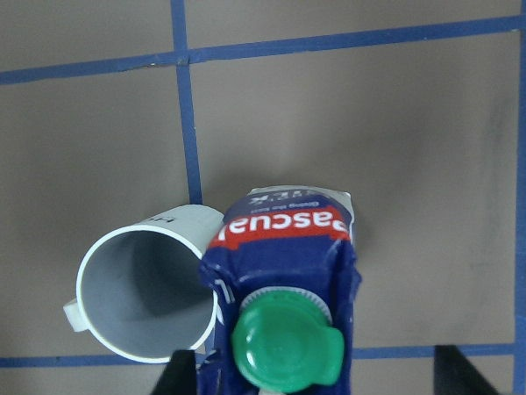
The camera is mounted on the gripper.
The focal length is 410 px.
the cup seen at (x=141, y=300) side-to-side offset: Left by 11 cm.
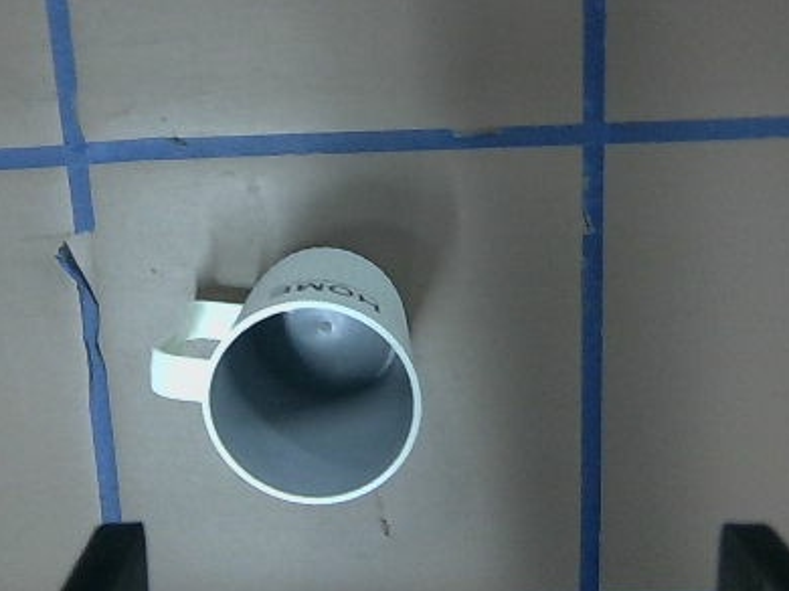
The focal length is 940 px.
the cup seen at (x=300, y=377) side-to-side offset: Left by 4 cm.
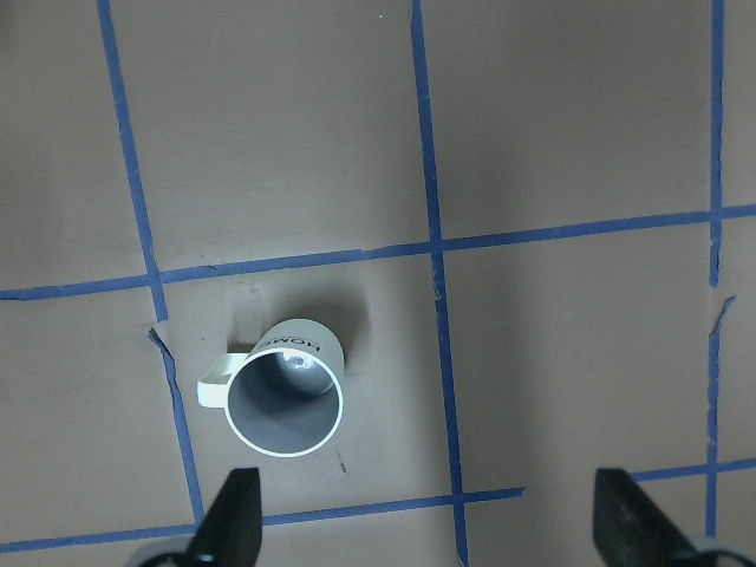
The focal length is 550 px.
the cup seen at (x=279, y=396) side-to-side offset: Left by 10 cm.
